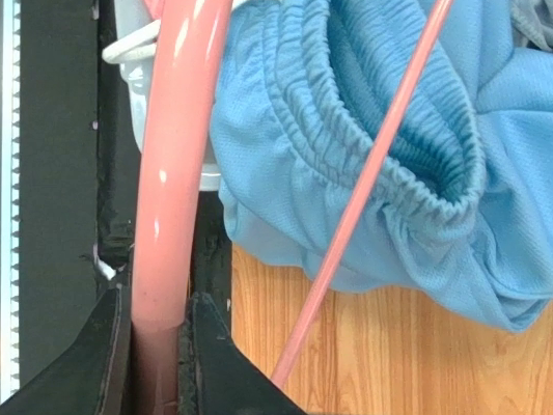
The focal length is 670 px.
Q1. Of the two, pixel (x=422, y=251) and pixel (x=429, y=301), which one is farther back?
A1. pixel (x=429, y=301)

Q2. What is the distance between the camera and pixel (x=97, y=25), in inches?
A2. 17.5 inches

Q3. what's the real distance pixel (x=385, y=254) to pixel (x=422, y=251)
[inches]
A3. 0.7 inches

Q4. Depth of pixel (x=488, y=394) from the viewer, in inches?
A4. 17.8 inches

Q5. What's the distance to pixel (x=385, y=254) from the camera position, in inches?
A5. 11.9 inches

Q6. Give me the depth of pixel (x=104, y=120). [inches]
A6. 17.4 inches

